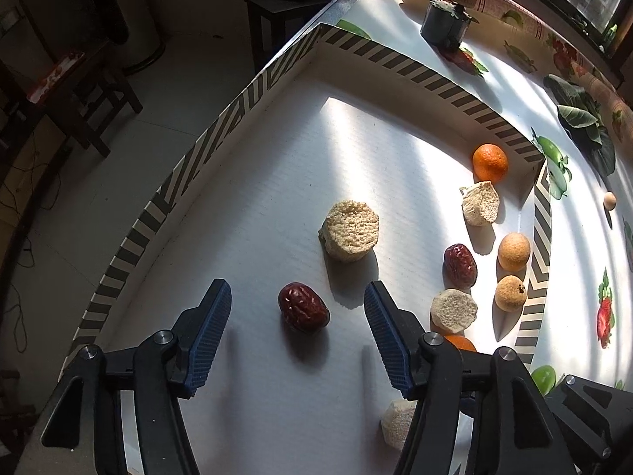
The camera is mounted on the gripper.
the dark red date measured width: 20 mm
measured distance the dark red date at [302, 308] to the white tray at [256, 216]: 58 mm
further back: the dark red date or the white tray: the white tray
